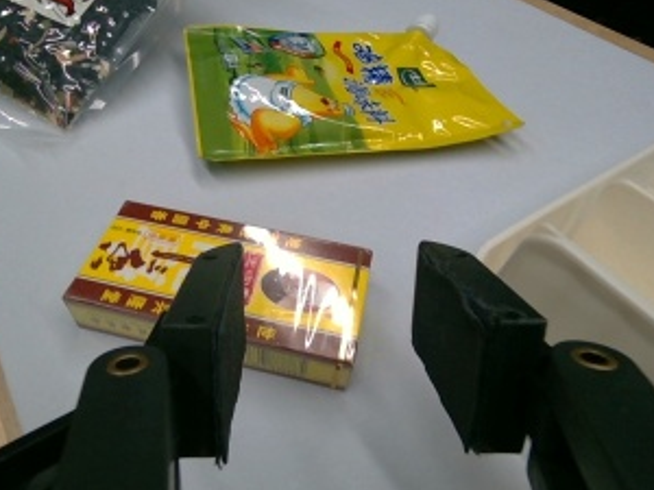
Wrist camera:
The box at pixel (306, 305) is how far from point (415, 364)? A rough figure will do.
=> 6 centimeters.
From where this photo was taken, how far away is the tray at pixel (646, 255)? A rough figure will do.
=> 21 centimeters.
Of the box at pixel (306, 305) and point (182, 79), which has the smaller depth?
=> The box at pixel (306, 305).
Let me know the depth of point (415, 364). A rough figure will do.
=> 21 centimeters.
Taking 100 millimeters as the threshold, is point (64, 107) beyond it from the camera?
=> Yes.
